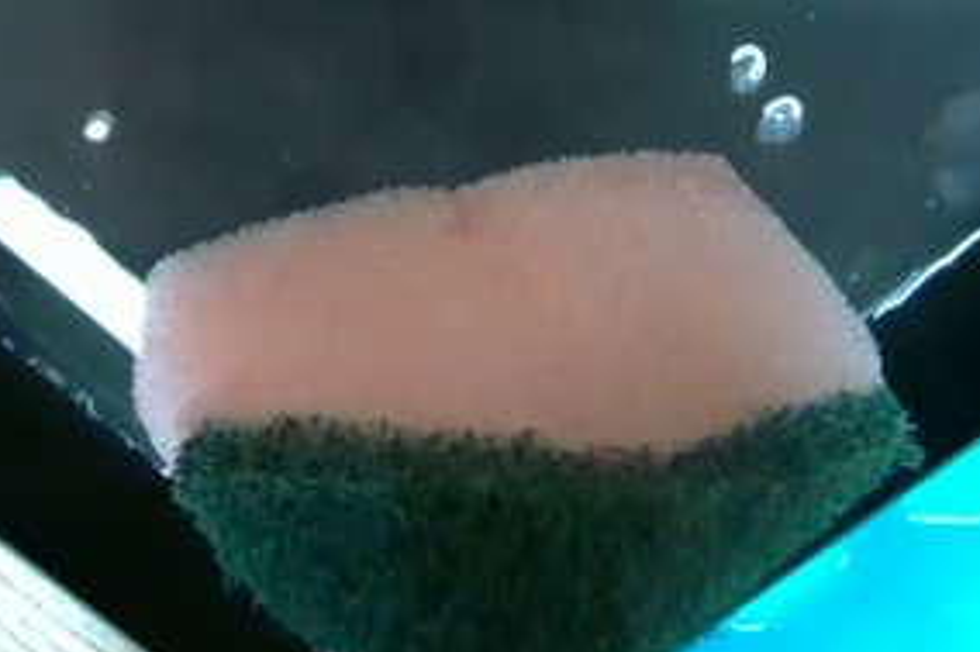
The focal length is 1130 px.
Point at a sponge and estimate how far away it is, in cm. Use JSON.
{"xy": [519, 408], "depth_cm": 6.9}
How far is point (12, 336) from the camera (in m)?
0.227
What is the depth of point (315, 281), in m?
0.077
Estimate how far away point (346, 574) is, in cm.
6.8
